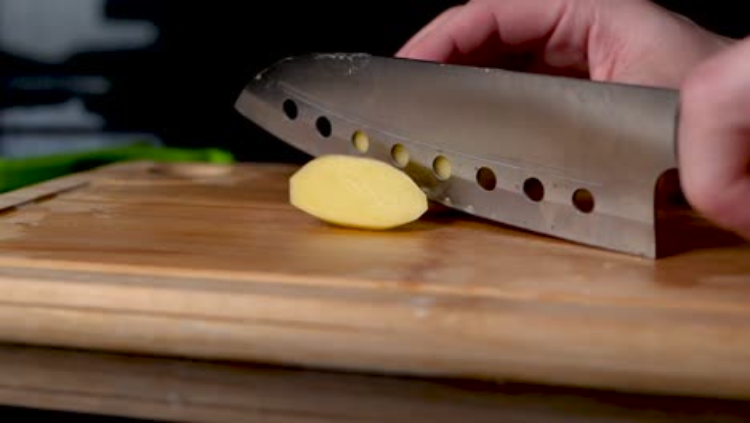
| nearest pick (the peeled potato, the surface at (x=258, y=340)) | The surface at (x=258, y=340). |
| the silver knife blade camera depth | 53.0 cm. |
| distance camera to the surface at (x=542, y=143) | 51.7 cm. |
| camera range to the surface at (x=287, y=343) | 44.7 cm. |
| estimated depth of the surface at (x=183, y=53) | 73.8 cm. |
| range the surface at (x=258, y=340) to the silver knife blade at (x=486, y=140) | 12.6 cm. |
